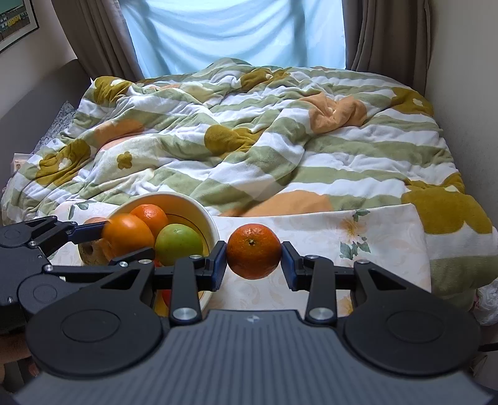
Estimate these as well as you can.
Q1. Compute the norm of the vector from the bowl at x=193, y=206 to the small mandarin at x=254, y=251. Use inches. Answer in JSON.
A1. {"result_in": 6.5}

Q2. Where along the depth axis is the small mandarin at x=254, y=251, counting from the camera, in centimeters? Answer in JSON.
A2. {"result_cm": 12.2}

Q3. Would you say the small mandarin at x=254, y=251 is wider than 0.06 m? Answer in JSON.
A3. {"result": false}

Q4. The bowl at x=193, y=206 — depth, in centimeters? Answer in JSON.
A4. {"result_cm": 27.0}

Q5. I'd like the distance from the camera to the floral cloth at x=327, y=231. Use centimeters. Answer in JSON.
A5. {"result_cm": 26.3}

